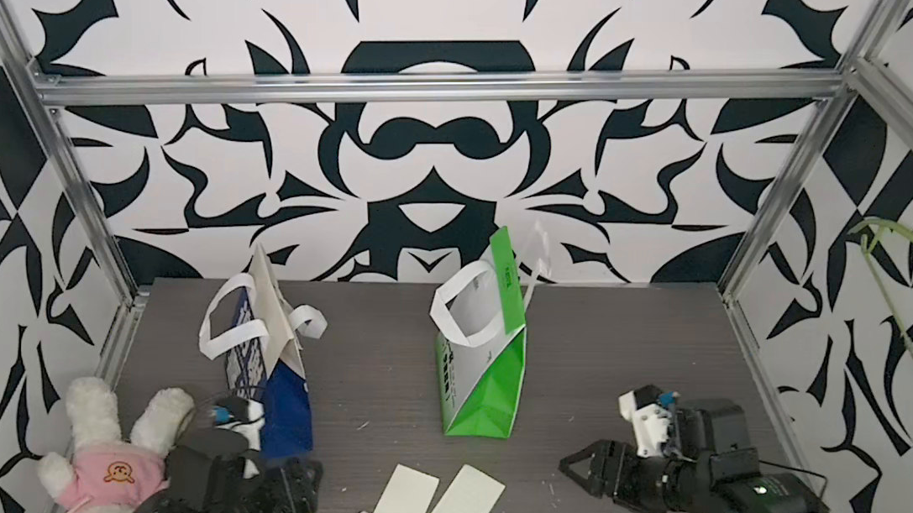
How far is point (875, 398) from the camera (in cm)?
90.2
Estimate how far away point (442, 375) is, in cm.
105.1
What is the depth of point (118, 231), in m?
1.16
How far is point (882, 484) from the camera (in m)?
0.89
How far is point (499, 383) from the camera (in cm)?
94.9
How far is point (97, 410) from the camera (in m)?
0.93
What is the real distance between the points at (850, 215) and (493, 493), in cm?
67.5
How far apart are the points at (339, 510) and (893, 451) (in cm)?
77.3
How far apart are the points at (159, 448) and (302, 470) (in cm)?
36.2
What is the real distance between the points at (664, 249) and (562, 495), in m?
0.55
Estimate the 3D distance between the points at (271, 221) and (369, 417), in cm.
40.9
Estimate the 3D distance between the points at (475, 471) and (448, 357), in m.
0.19
